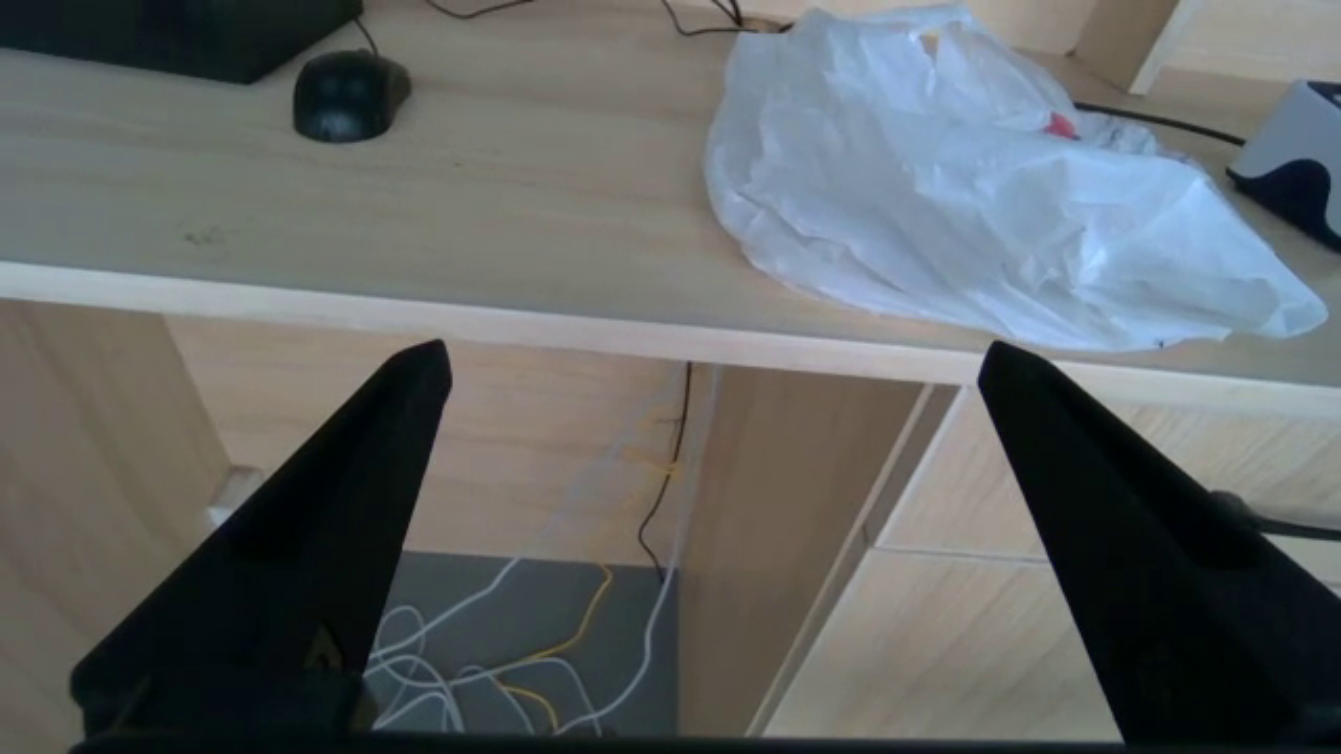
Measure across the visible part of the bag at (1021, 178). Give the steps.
Actual span ≈ 25.9 cm
Edges: (716, 117), (1248, 225)
Span in pixels = √((1248 - 716)² + (225 - 117)²) = 543 px
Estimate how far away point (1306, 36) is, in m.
0.687
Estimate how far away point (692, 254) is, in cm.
33.4
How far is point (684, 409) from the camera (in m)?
0.966
